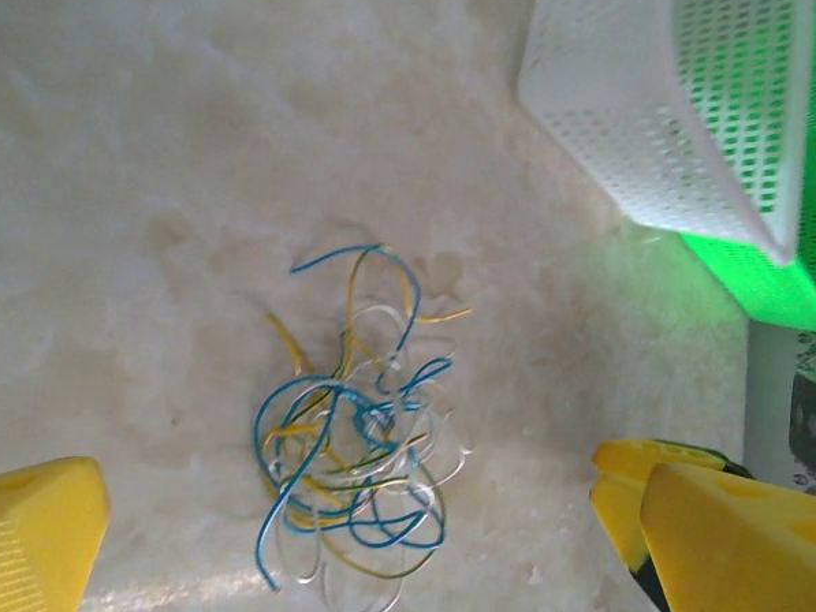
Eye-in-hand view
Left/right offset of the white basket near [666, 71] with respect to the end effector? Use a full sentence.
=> The arm's lateral step to align the jaws with the white basket near [666, 71] is 129 mm right.
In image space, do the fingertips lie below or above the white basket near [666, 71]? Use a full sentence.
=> The fingertips appear below the white basket near [666, 71] in the picture.
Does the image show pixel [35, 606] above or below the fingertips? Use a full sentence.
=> Pixel [35, 606] appears below the fingertips in the image.
